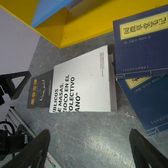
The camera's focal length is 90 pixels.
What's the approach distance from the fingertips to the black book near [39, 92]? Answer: 30.8 centimetres
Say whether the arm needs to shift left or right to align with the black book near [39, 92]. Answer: left
